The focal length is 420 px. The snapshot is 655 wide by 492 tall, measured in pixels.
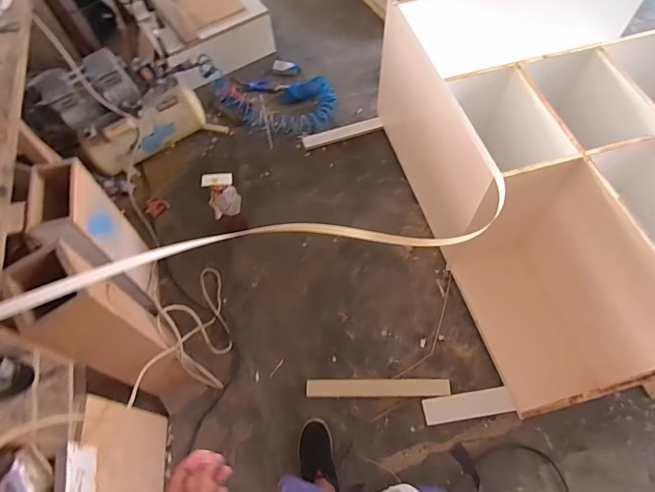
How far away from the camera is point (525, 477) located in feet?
4.132

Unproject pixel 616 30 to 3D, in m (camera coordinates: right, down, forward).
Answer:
(1.240, -0.923, 1.795)

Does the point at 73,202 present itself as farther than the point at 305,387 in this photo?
No

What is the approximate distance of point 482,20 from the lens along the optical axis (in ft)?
6.237

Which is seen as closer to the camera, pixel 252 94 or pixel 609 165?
pixel 609 165

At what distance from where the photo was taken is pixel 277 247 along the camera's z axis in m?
1.661

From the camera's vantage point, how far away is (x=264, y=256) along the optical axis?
5.403 ft

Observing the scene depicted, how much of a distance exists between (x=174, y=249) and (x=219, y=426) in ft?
2.327

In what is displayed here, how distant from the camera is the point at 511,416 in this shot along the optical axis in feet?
4.302

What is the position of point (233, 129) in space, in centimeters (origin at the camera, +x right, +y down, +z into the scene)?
(-44.2, -54.5, 196.0)

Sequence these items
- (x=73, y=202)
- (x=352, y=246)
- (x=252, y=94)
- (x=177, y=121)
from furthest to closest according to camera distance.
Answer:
(x=252, y=94), (x=177, y=121), (x=352, y=246), (x=73, y=202)

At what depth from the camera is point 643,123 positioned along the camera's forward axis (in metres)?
1.310

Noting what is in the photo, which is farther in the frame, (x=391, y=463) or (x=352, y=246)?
(x=352, y=246)

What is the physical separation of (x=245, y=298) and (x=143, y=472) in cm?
63.5

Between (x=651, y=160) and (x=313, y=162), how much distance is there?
1195 mm

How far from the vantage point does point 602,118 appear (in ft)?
4.551

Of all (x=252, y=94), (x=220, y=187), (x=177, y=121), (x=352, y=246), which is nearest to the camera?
(x=220, y=187)

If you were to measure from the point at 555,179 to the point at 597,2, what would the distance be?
1.091 m

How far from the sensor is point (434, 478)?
126.8cm

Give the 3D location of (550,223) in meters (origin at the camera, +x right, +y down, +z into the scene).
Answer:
(0.669, -0.067, 1.254)

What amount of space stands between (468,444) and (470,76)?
1.171 m

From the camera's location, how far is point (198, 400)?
1408 mm

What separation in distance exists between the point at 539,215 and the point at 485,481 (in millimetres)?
831
